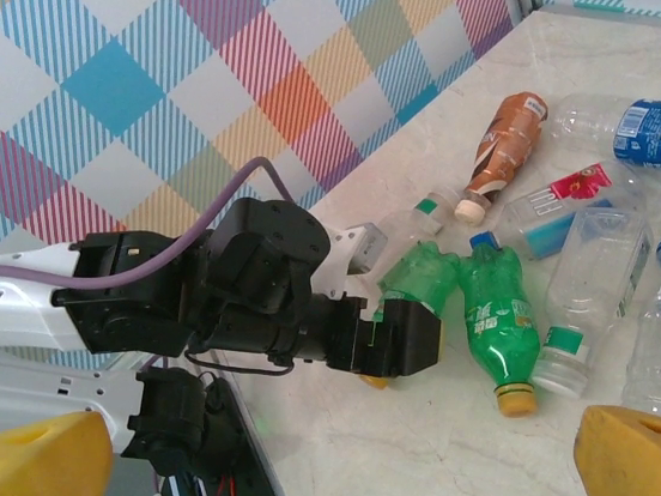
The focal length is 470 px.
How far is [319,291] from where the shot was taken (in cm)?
39.6

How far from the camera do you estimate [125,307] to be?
0.992 ft

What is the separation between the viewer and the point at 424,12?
0.73 m

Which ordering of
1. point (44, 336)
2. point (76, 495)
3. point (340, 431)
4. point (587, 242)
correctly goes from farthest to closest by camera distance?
1. point (340, 431)
2. point (587, 242)
3. point (44, 336)
4. point (76, 495)

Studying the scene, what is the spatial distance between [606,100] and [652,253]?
0.17 meters

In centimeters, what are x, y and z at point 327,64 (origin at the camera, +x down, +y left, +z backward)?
(-27.3, 0.4, -70.3)

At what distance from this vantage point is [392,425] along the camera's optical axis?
45.9 cm

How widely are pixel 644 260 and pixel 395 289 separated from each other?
0.735 ft

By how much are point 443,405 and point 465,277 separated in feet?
0.41

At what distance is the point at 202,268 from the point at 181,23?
0.42m

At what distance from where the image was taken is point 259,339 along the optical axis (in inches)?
13.82

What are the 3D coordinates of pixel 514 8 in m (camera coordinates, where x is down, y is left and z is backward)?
(-0.405, -0.312, -0.797)

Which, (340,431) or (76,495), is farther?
(340,431)

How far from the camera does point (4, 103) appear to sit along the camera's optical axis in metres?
0.55

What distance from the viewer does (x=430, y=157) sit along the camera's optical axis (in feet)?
2.19

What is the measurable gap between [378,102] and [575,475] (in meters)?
0.60

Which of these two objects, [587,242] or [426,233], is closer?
[587,242]

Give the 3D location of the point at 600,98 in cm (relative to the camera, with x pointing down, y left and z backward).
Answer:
(-15.7, -28.5, -49.4)

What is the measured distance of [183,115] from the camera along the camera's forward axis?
646 millimetres

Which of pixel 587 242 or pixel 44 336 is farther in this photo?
pixel 587 242

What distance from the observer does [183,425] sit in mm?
439

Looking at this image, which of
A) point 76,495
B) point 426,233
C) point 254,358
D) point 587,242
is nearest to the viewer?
point 76,495

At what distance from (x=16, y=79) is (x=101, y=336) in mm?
399
